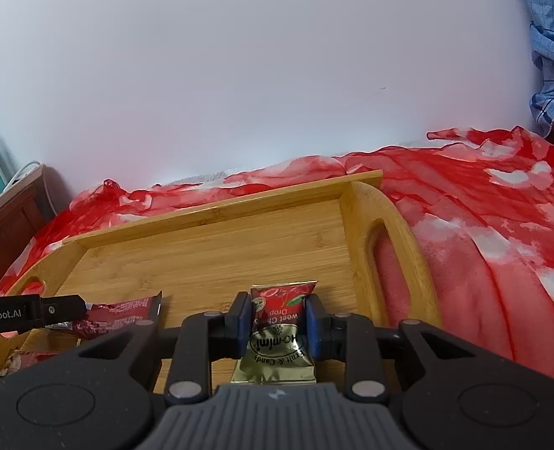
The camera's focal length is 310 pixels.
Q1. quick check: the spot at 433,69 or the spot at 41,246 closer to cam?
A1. The spot at 433,69

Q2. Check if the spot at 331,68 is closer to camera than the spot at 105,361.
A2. No

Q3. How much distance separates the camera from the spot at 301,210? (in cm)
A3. 28 centimetres

